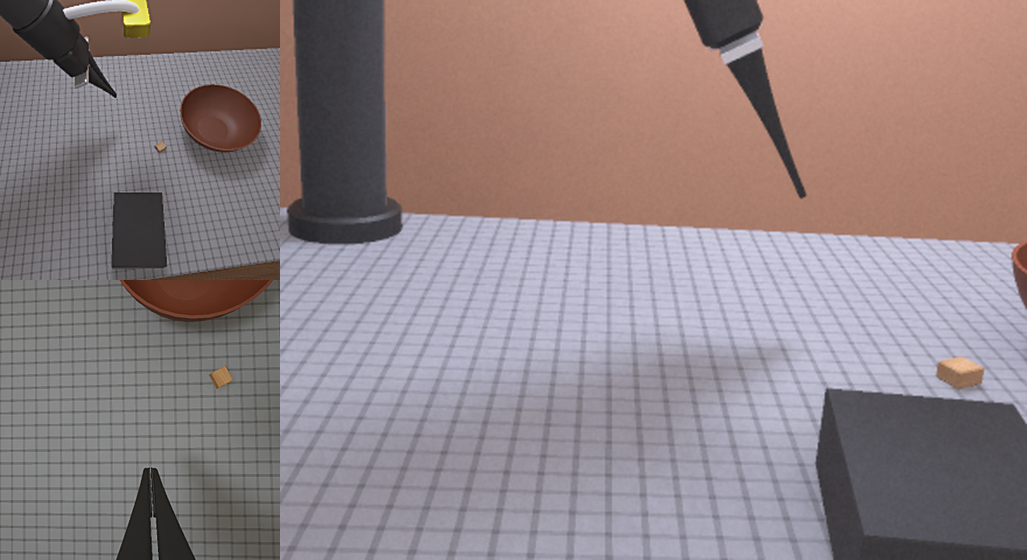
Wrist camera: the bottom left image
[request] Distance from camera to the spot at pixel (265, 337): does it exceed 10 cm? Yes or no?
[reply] yes
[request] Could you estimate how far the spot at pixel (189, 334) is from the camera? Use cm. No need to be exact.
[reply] I'd say 25 cm.
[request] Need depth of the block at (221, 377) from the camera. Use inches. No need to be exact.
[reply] Estimated at 9 in.
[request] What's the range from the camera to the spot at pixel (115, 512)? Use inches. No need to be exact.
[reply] Close to 10 in.
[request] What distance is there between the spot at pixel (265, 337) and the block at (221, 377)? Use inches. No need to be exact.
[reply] Somewhere around 3 in.
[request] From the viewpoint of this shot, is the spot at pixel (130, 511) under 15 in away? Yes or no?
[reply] yes
